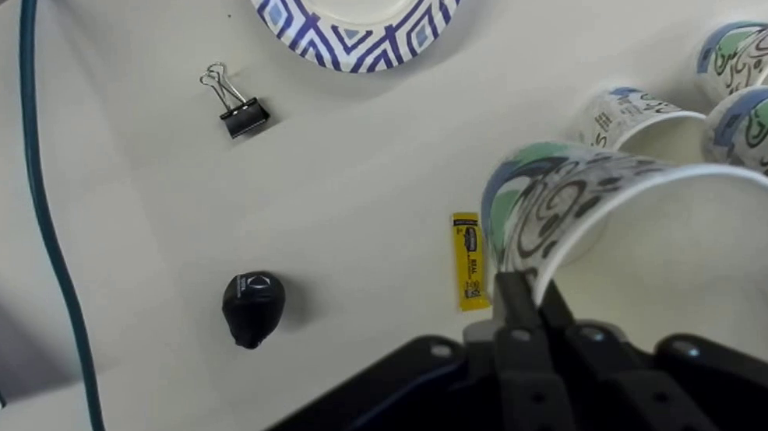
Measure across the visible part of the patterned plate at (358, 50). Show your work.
Physical size ≈ 13.4 cm
Opposite edges: (258, 15), (454, 15)
Size in pixels = 454 - 258 = 196 px
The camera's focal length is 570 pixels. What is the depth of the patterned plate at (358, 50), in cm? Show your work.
Depth = focal length * physical size / size in pixels = 570 * 13.4 / 196 = 39.0 cm
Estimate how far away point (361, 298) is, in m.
0.565
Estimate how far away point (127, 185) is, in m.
0.489
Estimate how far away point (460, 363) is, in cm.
12.0
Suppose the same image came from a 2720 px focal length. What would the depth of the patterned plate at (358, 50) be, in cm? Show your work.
Depth = focal length * physical size / size in pixels = 2720 * 13.4 / 196 = 186.0 cm
